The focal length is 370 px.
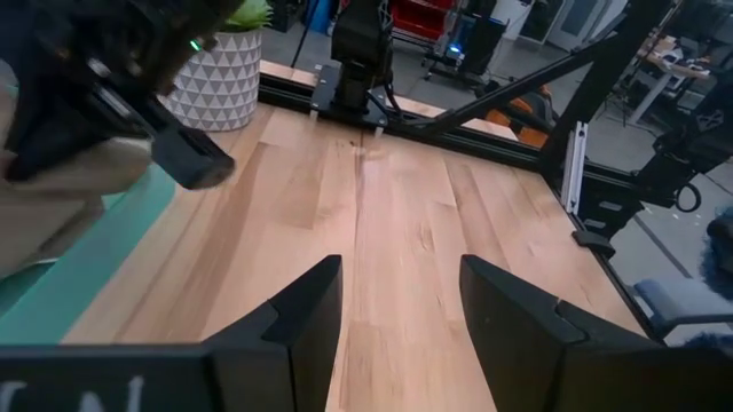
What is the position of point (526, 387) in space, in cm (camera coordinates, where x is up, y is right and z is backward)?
(-3.4, 3.0, -7.1)

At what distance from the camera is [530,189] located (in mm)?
606

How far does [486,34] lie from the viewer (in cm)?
344.7

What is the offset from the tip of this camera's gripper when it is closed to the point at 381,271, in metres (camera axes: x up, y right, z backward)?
(-0.042, 0.002, -0.260)

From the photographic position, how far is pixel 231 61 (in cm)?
43.5

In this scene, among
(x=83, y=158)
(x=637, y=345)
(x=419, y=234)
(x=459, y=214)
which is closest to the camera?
(x=637, y=345)

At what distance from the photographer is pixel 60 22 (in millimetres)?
154

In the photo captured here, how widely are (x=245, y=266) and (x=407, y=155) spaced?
32.9 centimetres

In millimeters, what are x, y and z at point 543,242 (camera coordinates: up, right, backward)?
(-43, 233, -495)

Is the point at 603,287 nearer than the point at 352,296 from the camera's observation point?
No

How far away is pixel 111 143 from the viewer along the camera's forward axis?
0.741 feet

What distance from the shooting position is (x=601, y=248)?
51.4cm

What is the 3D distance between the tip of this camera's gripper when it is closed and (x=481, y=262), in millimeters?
23

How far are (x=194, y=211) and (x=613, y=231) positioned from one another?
75.5 cm

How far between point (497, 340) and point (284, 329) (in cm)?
4.7

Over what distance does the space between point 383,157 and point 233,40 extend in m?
0.25

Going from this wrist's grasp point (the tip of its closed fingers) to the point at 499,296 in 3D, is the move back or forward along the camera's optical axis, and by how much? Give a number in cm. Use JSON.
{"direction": "back", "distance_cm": 3.1}

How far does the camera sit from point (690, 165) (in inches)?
25.71

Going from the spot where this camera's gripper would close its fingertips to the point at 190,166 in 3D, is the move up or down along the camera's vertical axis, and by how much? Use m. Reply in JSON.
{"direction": "up", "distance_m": 0.043}

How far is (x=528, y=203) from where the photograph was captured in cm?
56.8

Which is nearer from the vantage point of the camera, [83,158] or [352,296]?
[83,158]

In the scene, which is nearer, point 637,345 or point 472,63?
point 637,345

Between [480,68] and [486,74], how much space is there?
0.09m

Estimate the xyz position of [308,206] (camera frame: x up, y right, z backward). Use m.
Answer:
(0.004, -0.068, -0.416)

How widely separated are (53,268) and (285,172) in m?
0.25

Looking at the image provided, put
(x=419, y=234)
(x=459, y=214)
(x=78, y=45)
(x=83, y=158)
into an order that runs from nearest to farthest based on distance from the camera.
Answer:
(x=78, y=45), (x=83, y=158), (x=419, y=234), (x=459, y=214)

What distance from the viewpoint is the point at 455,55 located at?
3640 millimetres
